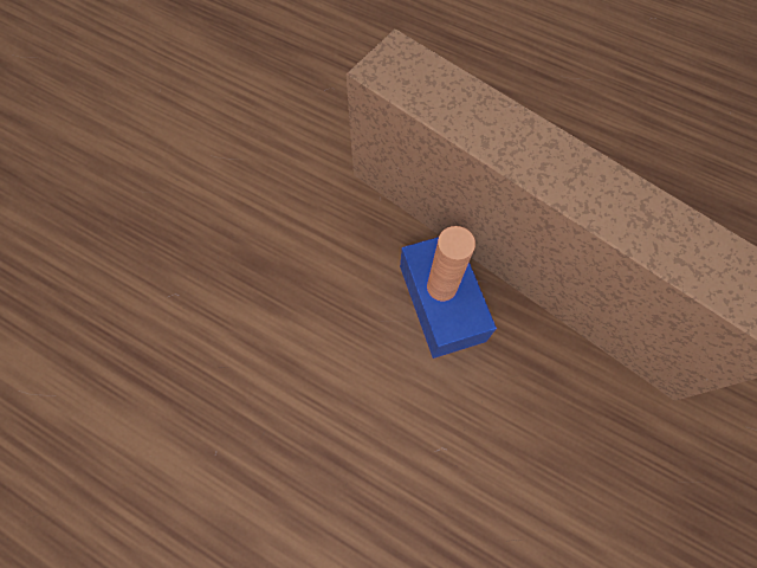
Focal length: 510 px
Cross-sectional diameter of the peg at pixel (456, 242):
0.02 m
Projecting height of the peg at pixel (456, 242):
0.06 m
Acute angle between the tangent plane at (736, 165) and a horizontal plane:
0 degrees
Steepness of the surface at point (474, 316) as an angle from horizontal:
0 degrees
